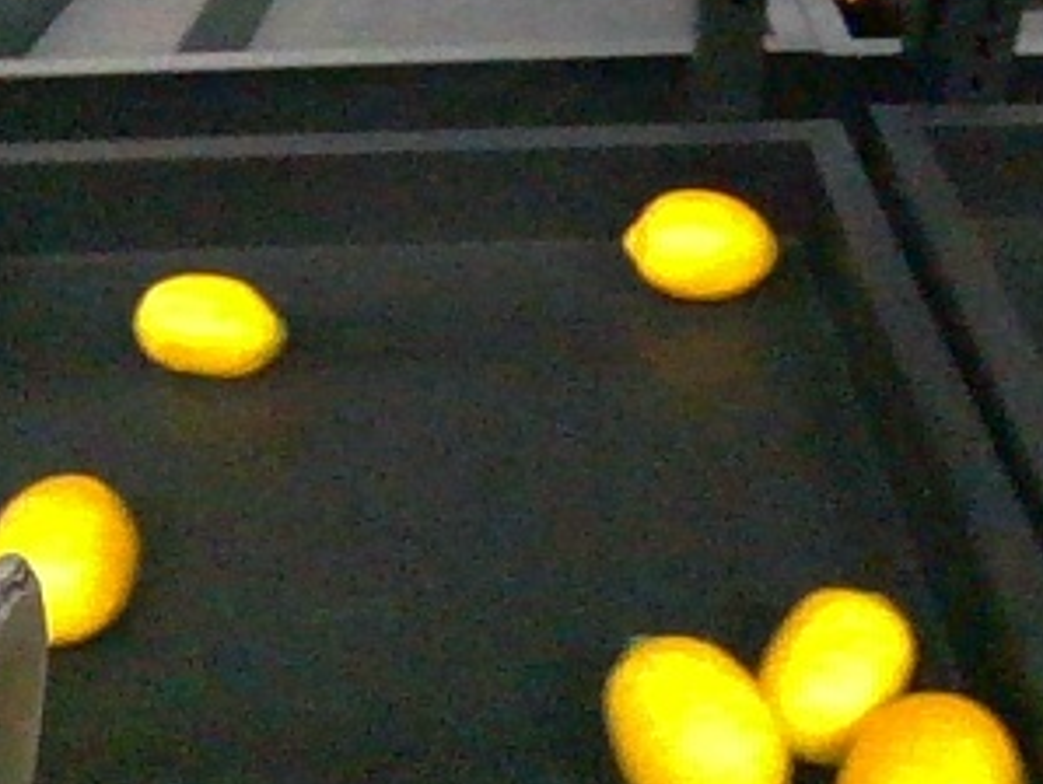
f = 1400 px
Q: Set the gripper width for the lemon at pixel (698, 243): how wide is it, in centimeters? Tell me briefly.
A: The lemon at pixel (698, 243) is roughly 6.9 cm across.
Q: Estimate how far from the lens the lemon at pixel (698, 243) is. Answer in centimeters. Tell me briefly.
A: In camera coordinates, the lemon at pixel (698, 243) has a depth of 86.6 cm.
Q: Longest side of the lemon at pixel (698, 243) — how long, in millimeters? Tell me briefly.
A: The object referred to as the lemon at pixel (698, 243) is roughly 97 mm long.
